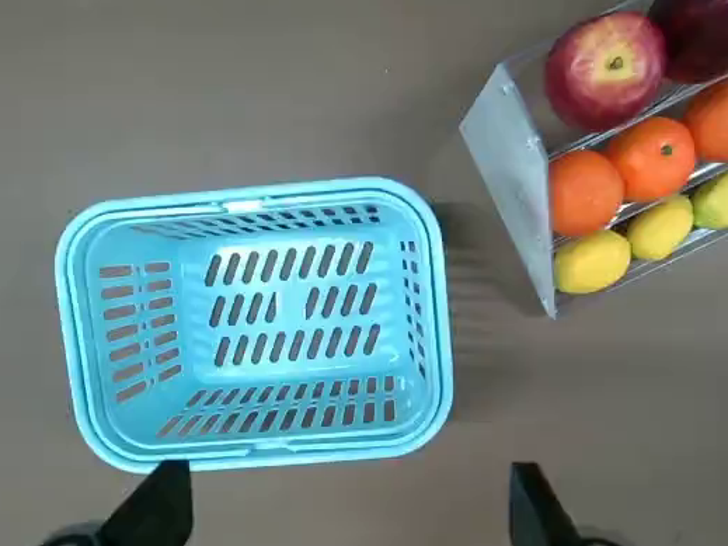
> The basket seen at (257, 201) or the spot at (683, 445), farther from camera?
the spot at (683, 445)
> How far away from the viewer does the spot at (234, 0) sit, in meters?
approximately 0.615 m
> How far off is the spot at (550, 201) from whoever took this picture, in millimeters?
approximately 425 mm
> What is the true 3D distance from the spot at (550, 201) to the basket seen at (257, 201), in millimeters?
approximately 235 mm
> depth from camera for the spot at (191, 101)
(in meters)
approximately 0.624 m
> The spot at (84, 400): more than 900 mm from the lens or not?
no
